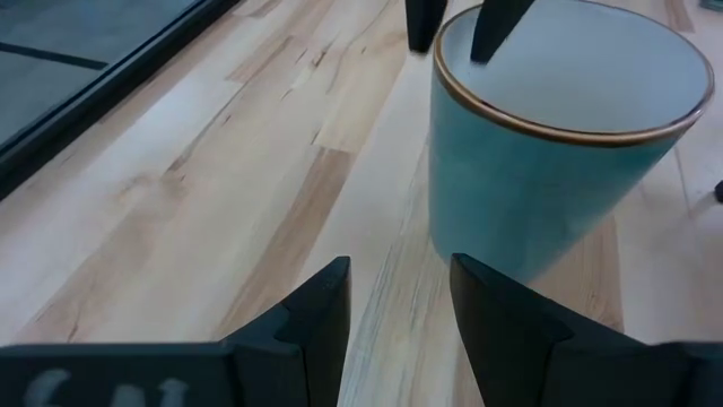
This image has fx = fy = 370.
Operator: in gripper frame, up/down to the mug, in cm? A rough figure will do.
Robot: Up by 2 centimetres.
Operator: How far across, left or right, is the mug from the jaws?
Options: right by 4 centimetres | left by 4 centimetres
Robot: right by 4 centimetres
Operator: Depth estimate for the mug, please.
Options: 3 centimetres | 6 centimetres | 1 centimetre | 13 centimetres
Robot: 13 centimetres
